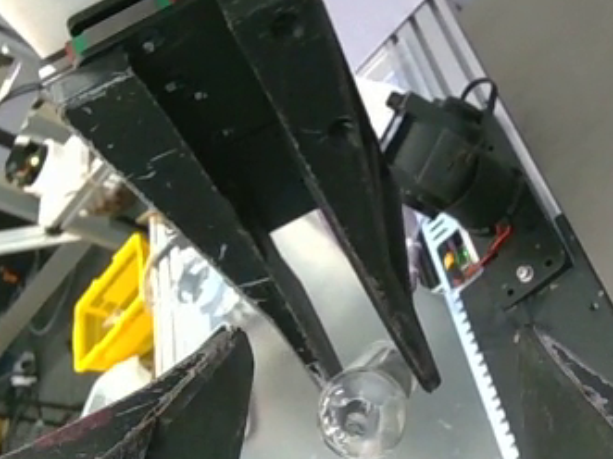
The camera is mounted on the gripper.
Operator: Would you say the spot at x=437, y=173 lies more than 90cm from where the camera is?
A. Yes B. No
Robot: B.
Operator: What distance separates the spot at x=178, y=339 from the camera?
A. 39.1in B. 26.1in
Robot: A.
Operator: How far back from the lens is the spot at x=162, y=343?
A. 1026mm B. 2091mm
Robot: A.
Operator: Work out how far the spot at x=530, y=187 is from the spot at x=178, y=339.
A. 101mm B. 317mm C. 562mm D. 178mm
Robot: C.
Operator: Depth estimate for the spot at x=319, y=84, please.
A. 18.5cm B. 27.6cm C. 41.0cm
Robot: A.
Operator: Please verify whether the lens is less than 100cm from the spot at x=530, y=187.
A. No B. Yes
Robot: B.
